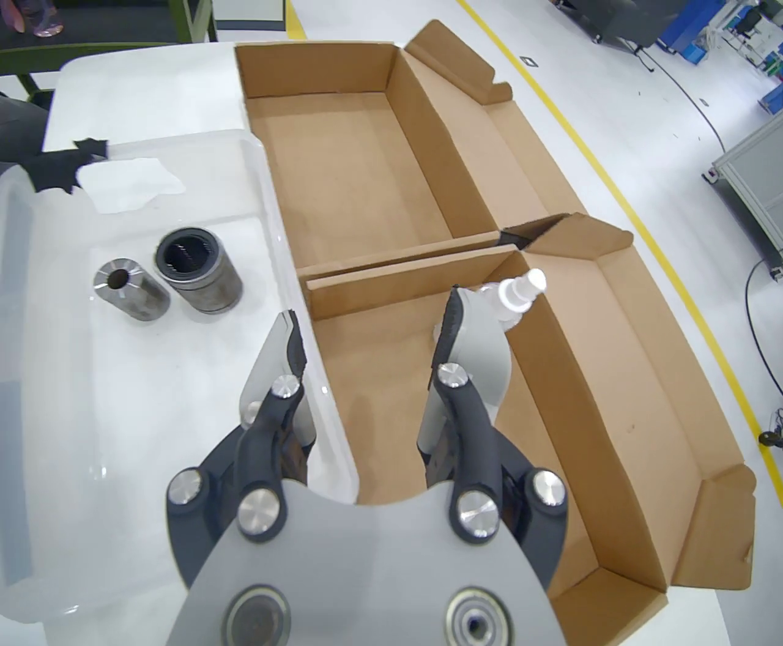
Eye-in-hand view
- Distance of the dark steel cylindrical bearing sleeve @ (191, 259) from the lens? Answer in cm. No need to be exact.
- About 26 cm
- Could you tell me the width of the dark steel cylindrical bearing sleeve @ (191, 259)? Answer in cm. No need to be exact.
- About 5 cm
